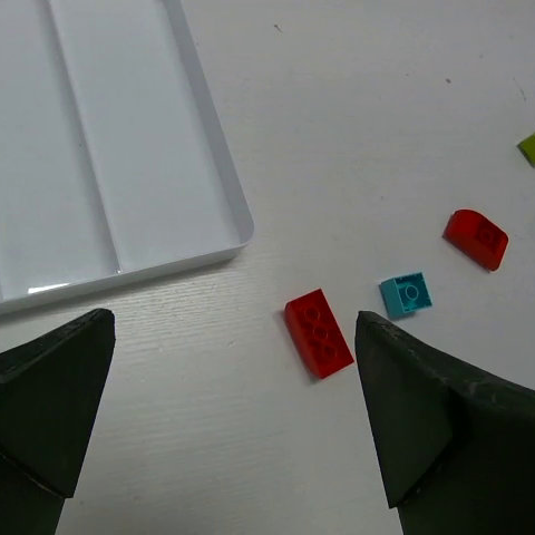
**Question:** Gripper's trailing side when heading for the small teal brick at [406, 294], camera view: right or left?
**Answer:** left

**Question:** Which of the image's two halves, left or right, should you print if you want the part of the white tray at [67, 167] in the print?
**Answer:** left

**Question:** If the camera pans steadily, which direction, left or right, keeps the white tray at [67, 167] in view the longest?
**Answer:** left

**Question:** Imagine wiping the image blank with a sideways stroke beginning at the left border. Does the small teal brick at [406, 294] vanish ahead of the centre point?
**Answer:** no

